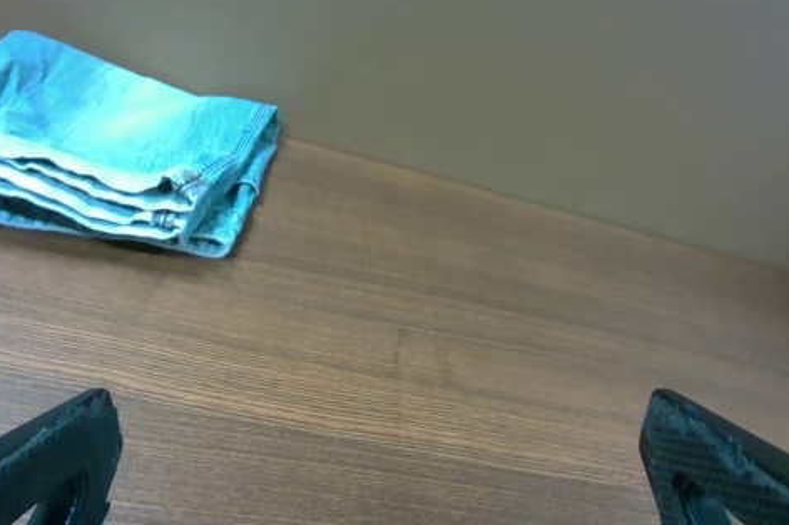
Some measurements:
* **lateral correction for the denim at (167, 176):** left
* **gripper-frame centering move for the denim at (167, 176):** left by 5.7 in / down by 2.2 in
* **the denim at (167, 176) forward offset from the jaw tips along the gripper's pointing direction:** 10.4 in
